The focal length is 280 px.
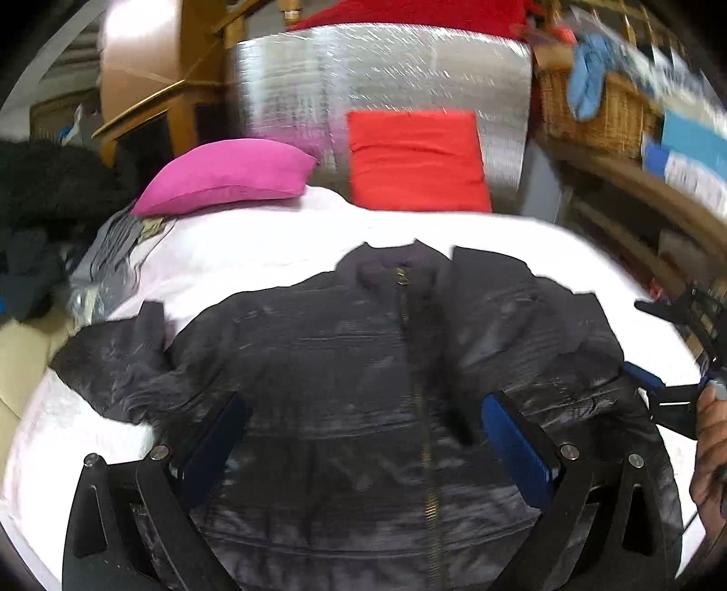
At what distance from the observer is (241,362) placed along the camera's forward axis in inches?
10.15

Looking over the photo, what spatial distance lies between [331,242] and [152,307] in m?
0.308

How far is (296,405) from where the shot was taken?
0.727ft

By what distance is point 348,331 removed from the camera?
0.288 m

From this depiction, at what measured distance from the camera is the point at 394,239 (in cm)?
45.9

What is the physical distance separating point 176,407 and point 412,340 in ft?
0.774

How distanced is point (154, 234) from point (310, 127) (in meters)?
0.590

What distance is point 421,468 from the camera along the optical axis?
165 millimetres

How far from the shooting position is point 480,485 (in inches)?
5.56

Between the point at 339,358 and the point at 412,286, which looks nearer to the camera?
the point at 339,358

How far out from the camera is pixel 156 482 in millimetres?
49

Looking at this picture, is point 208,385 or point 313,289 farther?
point 313,289

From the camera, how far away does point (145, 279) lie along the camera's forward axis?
18.22 inches

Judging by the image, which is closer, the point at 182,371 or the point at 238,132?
the point at 182,371

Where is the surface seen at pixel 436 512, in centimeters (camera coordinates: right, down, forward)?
(4.5, 12.1, 13.2)

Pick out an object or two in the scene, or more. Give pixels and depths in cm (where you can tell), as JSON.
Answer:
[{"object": "pink pillow", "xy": [226, 175], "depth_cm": 42.5}, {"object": "red cushion", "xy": [416, 161], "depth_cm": 66.0}, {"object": "silver foil panel", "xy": [386, 77], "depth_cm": 63.6}, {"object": "white bed", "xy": [254, 245], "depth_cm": 46.8}, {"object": "dark jacket", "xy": [345, 390], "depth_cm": 23.3}, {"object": "wicker basket", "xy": [622, 120]}]

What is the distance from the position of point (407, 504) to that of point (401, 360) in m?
0.136

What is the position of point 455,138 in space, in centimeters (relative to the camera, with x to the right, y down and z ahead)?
(26.4, -49.3, 65.7)
